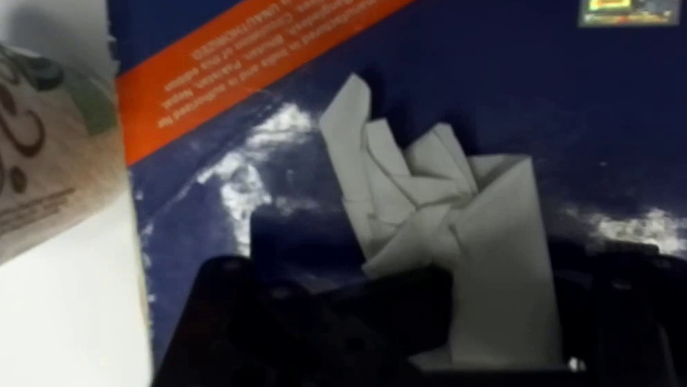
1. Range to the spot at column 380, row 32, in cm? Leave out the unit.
14.0
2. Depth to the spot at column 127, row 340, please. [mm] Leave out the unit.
209
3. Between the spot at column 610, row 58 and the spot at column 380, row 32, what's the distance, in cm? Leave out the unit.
6.1
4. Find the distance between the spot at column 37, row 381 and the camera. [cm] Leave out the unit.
21.7
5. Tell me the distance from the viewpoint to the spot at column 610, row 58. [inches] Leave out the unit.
5.3
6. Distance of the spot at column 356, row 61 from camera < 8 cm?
No.
